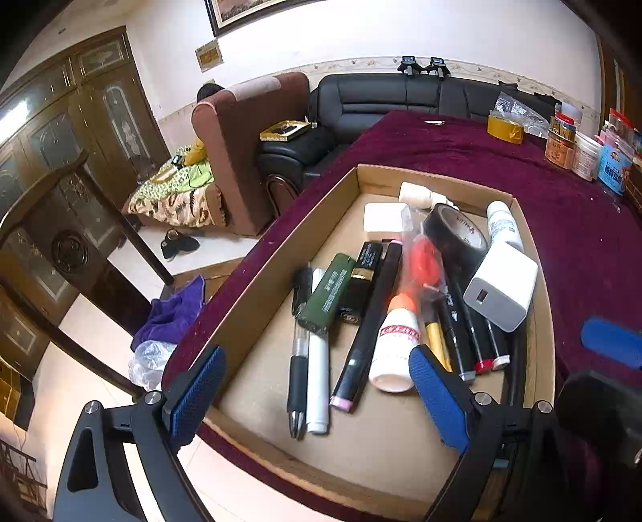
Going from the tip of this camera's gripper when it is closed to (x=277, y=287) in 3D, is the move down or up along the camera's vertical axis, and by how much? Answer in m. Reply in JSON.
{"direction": "up", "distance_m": 0.027}

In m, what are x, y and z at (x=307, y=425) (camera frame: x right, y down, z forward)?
(-0.006, 0.087, 0.127)

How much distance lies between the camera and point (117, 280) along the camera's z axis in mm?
452

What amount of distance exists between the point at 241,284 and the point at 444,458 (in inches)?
8.49

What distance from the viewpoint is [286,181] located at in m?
1.301

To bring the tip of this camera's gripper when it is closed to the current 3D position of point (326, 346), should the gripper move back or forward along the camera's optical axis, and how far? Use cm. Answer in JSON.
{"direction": "forward", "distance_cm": 2.7}

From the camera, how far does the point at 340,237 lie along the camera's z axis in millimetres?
248

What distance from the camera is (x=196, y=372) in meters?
0.082

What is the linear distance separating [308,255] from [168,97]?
3113mm

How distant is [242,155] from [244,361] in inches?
50.83

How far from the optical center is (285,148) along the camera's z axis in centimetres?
117.9

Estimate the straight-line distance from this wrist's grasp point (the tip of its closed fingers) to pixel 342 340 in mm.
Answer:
41

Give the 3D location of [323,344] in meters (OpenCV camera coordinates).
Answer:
(0.004, 0.044, 0.157)

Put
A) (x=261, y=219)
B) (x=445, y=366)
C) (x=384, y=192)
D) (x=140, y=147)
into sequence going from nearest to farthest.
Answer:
(x=445, y=366) → (x=384, y=192) → (x=261, y=219) → (x=140, y=147)

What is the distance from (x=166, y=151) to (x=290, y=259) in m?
3.354

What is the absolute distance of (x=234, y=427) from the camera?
0.396ft

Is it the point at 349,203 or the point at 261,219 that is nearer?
the point at 349,203

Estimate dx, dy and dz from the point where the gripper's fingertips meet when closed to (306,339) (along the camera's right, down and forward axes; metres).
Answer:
(-0.007, 0.007, 0.032)

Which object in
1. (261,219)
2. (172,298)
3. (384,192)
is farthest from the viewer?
(261,219)

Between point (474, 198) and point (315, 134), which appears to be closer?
point (474, 198)

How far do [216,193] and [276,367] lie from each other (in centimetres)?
140.8

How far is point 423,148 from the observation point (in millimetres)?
390

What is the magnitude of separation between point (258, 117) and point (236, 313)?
140.6cm

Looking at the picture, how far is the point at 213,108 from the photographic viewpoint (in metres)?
0.896

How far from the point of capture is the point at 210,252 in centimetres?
154.2

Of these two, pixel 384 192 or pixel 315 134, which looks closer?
pixel 384 192

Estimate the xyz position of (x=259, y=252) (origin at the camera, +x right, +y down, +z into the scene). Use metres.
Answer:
(-0.060, -0.025, 0.251)
